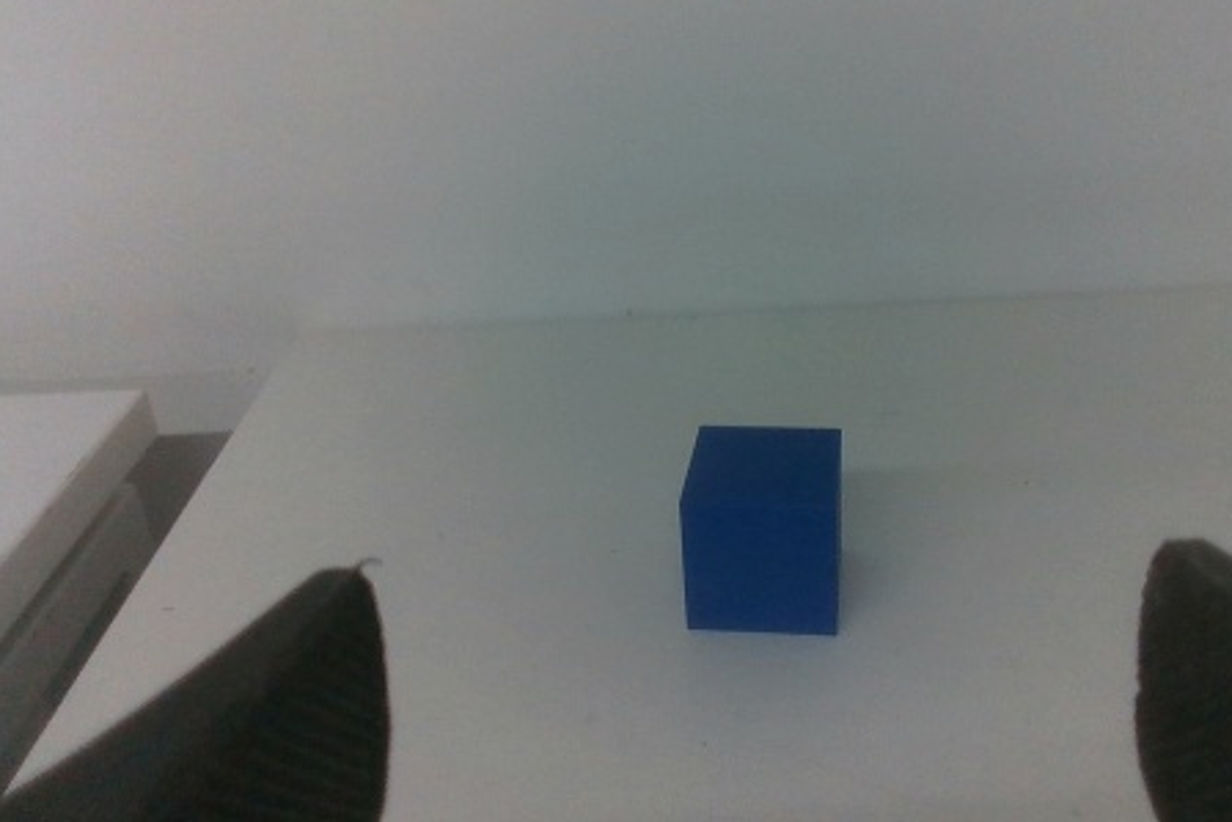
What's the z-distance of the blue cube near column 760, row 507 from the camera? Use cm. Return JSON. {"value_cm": 39.1}
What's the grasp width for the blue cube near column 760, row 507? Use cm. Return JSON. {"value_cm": 5.0}
